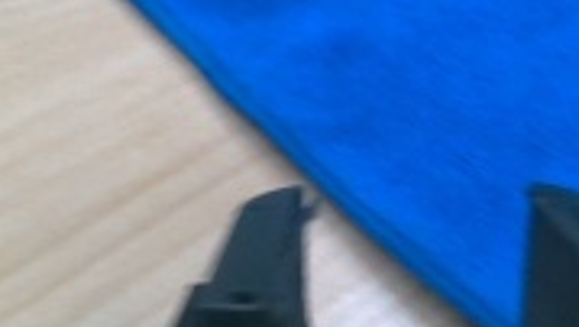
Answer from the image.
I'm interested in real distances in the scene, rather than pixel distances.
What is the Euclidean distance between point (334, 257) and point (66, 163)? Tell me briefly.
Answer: My estimate is 7.6 centimetres.
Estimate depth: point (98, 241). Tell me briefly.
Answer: Close to 17.5 centimetres.
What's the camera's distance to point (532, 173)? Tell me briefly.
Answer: It's about 17.7 centimetres away.
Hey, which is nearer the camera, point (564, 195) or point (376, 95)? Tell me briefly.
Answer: Going with point (564, 195).
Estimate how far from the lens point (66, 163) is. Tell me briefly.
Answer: That's 19.0 centimetres.
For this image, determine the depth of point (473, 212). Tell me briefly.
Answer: 17.1 centimetres, roughly.
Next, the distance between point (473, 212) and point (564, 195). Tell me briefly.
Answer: Around 7.4 centimetres.
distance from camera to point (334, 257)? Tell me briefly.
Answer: Approximately 16.9 centimetres.
